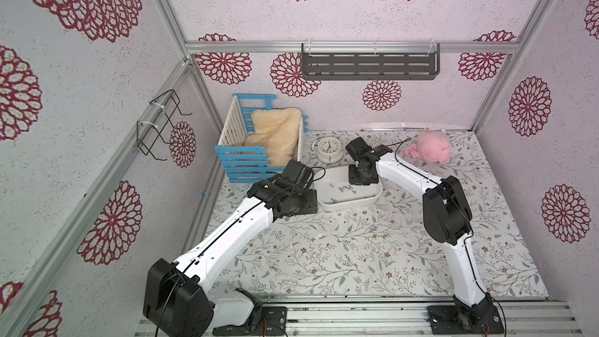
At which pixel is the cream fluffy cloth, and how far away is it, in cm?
(277, 130), 111.1 cm
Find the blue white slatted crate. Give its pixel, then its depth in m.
(243, 165), 1.122 m
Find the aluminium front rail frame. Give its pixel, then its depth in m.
(375, 320), 0.767 m
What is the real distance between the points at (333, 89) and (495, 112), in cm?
69.9
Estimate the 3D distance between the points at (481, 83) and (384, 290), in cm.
89.0
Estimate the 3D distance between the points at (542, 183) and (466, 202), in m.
0.49
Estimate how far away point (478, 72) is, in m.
1.06
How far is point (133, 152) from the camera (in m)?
0.69
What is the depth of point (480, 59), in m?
1.02
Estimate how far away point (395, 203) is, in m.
1.00
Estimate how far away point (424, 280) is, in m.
0.83
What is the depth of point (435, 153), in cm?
106.8
